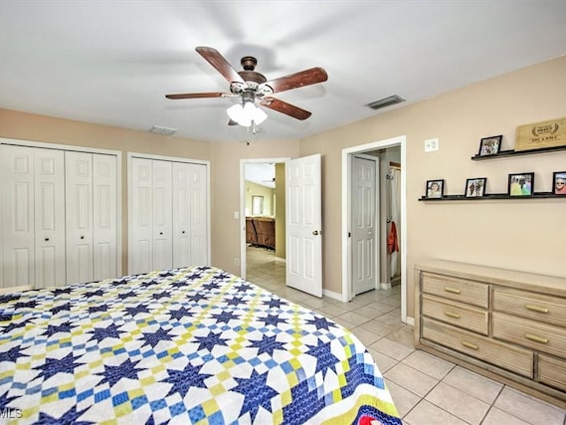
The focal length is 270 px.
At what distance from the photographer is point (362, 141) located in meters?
3.48

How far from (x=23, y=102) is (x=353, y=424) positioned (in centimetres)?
399

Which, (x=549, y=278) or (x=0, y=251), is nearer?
(x=549, y=278)

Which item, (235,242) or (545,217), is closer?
(545,217)

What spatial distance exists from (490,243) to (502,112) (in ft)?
3.68

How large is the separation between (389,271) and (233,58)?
3907 mm

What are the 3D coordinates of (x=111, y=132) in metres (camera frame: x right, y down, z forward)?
(-2.35, -1.09, 3.55)

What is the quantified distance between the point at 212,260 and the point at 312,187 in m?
2.12

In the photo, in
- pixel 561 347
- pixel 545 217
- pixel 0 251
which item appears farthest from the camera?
pixel 0 251

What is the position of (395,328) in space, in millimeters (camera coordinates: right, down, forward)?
(1204, 1252, 2932)

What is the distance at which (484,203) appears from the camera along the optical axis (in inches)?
96.9

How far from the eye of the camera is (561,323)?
179cm

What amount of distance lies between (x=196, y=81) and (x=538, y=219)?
3.00m

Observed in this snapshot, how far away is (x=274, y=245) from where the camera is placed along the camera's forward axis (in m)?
8.35

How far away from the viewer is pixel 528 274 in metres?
2.17

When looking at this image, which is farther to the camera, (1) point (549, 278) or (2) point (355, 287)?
(2) point (355, 287)

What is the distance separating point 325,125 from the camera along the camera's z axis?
147 inches

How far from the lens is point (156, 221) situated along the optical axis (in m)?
3.95

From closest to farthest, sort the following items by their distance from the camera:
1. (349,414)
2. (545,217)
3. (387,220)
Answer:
(349,414)
(545,217)
(387,220)

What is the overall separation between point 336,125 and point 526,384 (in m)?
3.14

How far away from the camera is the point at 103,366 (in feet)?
3.39

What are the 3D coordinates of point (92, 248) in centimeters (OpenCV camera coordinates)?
(-252, 47, 341)

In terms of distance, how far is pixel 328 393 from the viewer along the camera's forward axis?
1.13 meters
